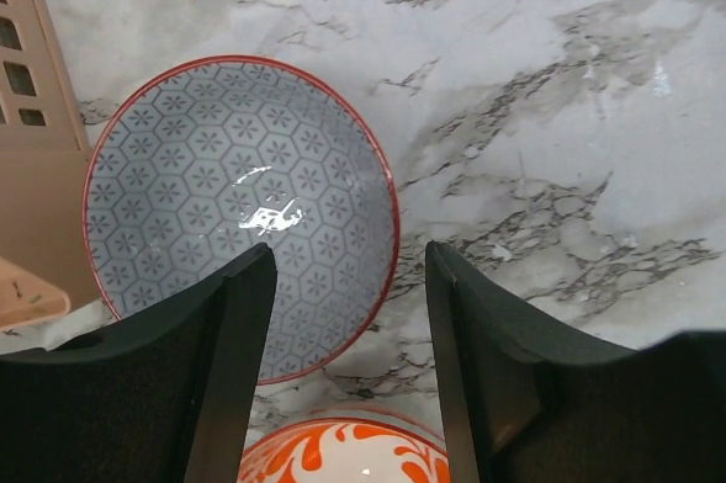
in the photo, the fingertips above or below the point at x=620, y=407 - above
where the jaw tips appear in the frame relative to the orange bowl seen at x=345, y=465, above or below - above
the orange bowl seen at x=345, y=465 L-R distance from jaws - 0.6 cm left
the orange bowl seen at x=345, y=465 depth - 22.0 cm
